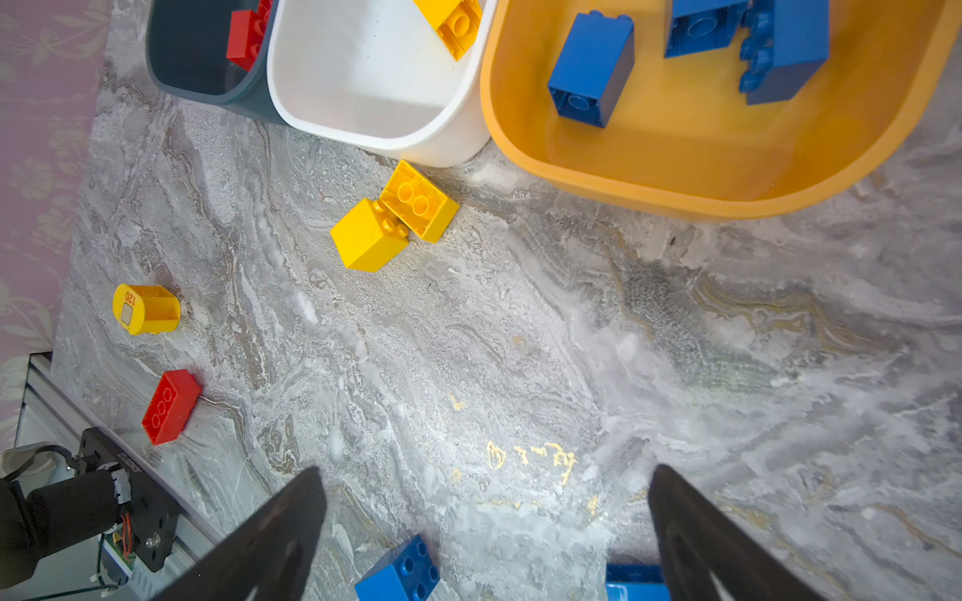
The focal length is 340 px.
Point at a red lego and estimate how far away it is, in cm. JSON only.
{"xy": [178, 391], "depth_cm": 32.7}
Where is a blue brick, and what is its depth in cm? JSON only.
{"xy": [596, 61], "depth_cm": 17.7}
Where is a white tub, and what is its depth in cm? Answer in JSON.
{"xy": [369, 84], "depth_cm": 27.5}
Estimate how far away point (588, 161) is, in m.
0.207
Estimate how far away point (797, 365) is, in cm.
16.9
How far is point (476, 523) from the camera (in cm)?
23.0
